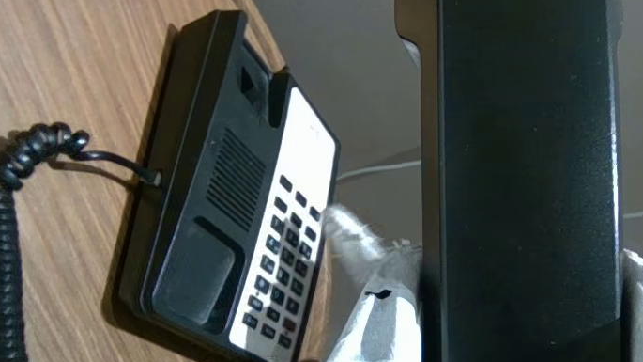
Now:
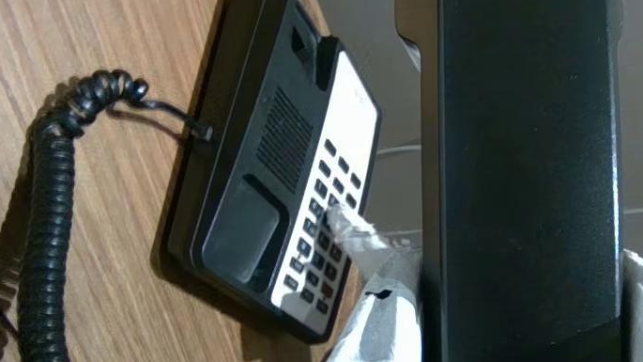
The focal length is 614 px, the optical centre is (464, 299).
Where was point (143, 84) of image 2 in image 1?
[83, 135]
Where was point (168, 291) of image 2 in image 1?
[121, 336]
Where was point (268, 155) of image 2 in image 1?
[219, 196]
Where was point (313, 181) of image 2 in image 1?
[268, 217]
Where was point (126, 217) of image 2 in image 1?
[73, 264]
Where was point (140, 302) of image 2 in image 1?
[92, 348]
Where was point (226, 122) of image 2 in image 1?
[175, 166]
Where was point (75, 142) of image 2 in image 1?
[15, 194]
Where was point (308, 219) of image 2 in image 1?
[265, 256]
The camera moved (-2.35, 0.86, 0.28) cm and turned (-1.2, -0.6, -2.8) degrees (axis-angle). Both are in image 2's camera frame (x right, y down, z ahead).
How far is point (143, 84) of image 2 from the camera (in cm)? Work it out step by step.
Same point in image 1: (83, 135)
Lens distortion: small
Corrected for the turn = (83, 135) rotated by (1.2, 0.6, 2.8) degrees = (98, 104)
Disparity in x = 98 - 143 = -45 px
Pixels from centre = 98 - 464 = -366 px
Depth = (focal length * move right - pixels from centre * move ahead) / disparity = (614 * (-2.35) - (-366) * 0.28) / (-45) = (-1442.9 - (-102.48)) / (-45) = -1340.42 / (-45) = 29.8 cm
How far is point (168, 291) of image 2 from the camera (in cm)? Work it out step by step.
Same point in image 1: (121, 336)
Lens distortion: small
Corrected for the turn = (121, 336) rotated by (1.2, 0.6, 2.8) degrees = (129, 306)
Disparity in x = 129 - 168 = -39 px
Pixels from centre = 129 - 464 = -335 px
Depth = (focal length * move right - pixels from centre * move ahead) / disparity = (614 * (-2.35) - (-335) * 0.28) / (-39) = (-1442.9 - (-93.8)) / (-39) = -1349.1 / (-39) = 34.6 cm
